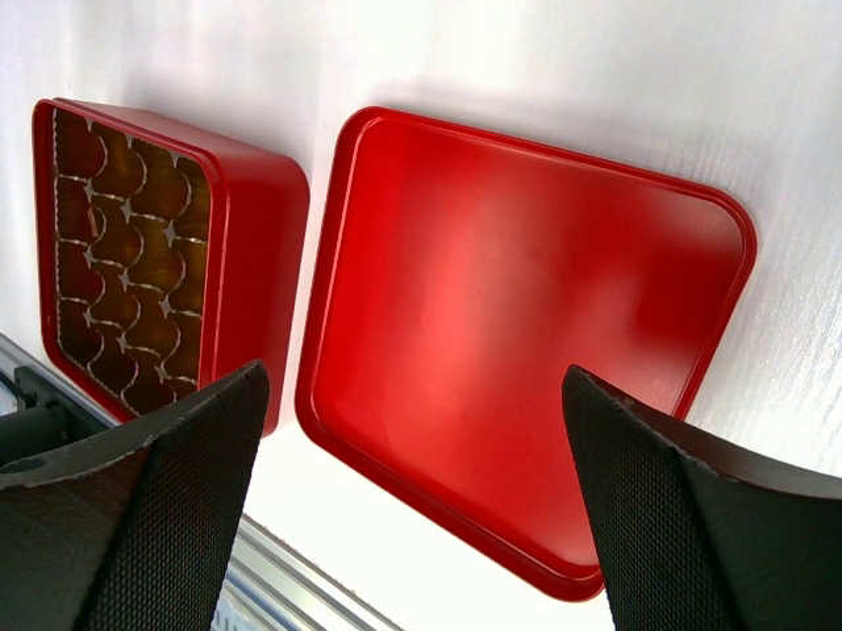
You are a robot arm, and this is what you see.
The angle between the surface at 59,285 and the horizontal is 28 deg.
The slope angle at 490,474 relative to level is 0 deg.
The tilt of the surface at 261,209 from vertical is 2 deg.
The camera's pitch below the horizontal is 55 deg.
